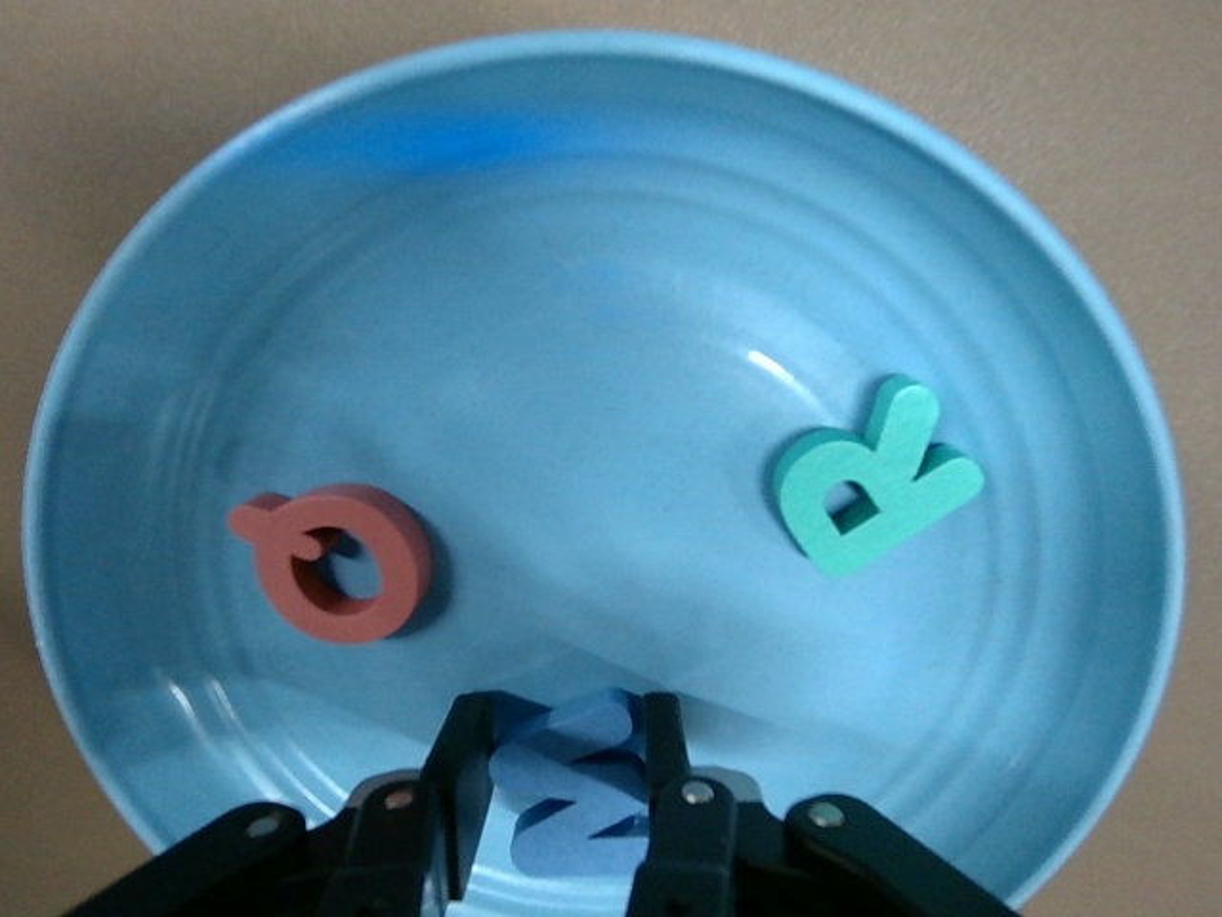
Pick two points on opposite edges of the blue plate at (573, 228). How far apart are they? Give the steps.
True size ≈ 17.9 cm
Opposite edges: (37, 417), (1178, 493)
Size in pixels = √((1178 - 37)² + (493 - 417)²) = 1144 px
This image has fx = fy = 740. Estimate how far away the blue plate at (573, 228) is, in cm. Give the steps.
Distance from the camera = focal length × true size / size in pixels = 740 × 17.9 / 1144 = 11.6 cm
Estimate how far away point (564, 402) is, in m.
0.135
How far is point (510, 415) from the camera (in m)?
0.136
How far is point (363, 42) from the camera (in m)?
0.119
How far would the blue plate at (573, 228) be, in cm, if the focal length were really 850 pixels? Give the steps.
Distance from the camera = focal length × true size / size in pixels = 850 × 17.9 / 1144 = 13.3 cm
